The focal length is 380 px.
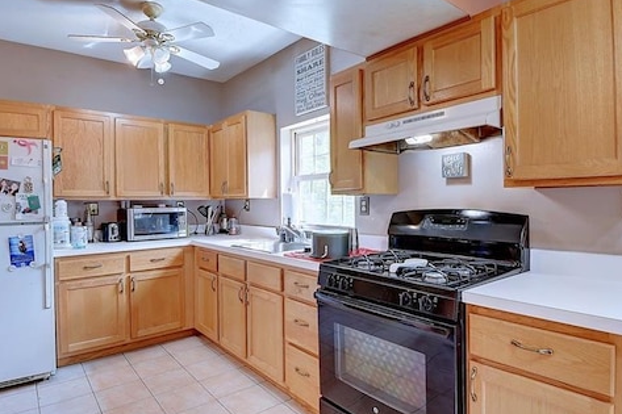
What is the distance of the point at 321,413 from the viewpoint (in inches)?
79.6

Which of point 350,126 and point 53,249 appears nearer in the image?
point 350,126

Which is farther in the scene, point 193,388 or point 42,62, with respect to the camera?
point 42,62

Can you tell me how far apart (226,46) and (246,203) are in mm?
1496

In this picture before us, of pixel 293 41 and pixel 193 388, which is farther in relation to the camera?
pixel 293 41

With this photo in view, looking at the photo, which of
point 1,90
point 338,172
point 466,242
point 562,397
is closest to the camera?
point 562,397

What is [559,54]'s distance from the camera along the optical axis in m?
1.48

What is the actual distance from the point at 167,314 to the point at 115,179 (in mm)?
1294

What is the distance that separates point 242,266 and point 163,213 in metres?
1.35

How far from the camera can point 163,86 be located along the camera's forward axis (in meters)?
4.01

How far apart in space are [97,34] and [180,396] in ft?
9.31

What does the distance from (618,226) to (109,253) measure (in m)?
3.21

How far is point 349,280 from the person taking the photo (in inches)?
71.8

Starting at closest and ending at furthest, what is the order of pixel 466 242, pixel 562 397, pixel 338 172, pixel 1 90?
pixel 562 397 → pixel 466 242 → pixel 338 172 → pixel 1 90

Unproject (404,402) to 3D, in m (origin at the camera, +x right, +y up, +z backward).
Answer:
(0.39, -0.82, -1.61)

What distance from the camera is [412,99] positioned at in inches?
77.5

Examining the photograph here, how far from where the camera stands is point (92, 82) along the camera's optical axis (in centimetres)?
361

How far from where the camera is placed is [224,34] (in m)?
3.14

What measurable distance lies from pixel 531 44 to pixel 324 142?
179cm

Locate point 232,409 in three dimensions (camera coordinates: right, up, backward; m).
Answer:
(-0.47, -1.21, -2.31)

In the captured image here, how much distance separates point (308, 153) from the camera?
3346 millimetres

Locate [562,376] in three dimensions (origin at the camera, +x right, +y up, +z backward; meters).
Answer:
(0.80, -0.54, -1.21)

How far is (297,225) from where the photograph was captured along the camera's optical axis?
3332 mm
